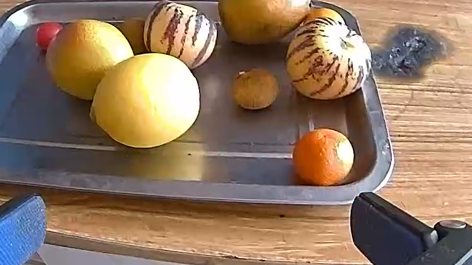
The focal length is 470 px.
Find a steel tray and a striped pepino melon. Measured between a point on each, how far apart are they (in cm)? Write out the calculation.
Steel tray: pixel (1, 122), depth ≈ 31.4 cm
Striped pepino melon: pixel (327, 56), depth ≈ 27.9 cm
Difference across the image ≈ 22.2 cm
Depth difference = 31.4 - 27.9 = 3.5 cm
Distance = sqrt(difference across the image^2 + depth difference^2) = sqrt(22.2^2 + 3.5^2) = 22.5 cm
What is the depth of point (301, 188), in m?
0.242
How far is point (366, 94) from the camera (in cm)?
29.5
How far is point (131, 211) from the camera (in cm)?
25.5
